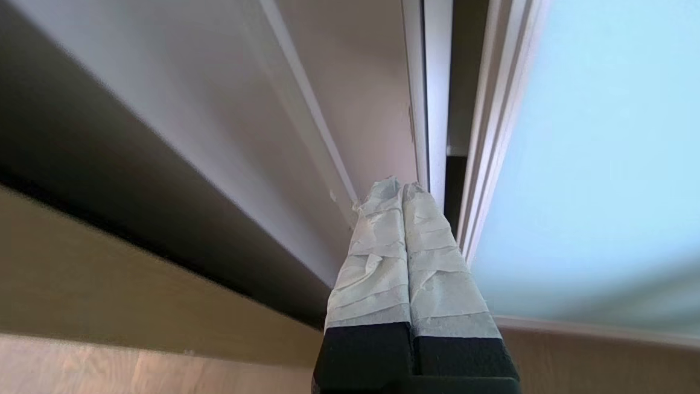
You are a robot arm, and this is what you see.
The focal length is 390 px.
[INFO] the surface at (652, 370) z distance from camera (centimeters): 72
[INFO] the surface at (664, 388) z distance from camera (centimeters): 70
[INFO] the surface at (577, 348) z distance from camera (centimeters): 76
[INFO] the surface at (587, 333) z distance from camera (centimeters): 75
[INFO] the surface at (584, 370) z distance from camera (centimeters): 74
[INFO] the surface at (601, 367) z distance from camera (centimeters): 74
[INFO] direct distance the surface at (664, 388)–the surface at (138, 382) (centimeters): 109
